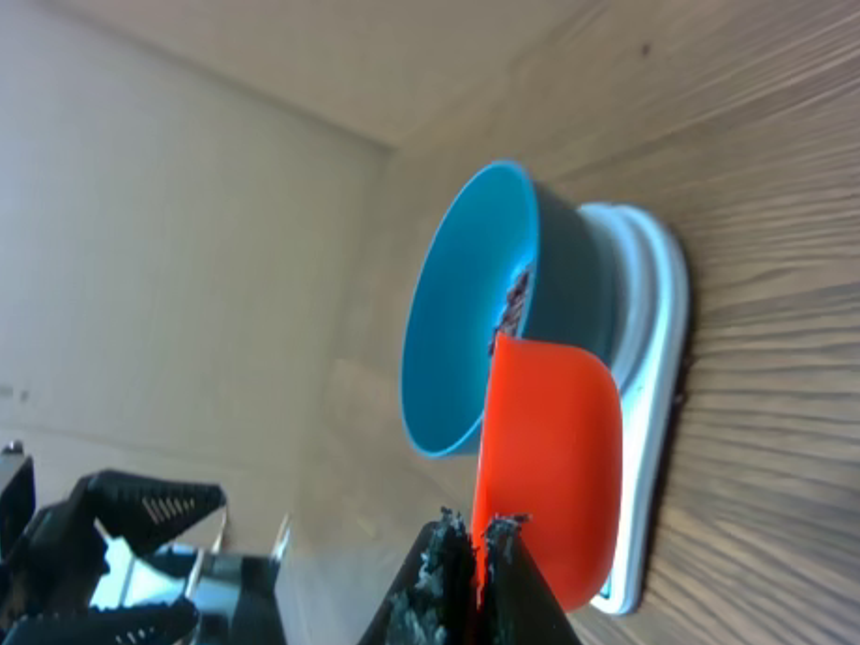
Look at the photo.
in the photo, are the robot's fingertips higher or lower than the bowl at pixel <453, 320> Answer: Lower.
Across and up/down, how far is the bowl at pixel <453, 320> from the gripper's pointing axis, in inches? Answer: Left 1.0 inches, down 3.7 inches.
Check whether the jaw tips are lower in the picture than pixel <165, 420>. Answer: Yes.
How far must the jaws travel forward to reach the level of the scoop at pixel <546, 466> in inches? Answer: Around 1.0 inches.
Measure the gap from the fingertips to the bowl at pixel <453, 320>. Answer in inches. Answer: Around 12.9 inches.
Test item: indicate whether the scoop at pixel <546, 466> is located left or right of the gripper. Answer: Right.
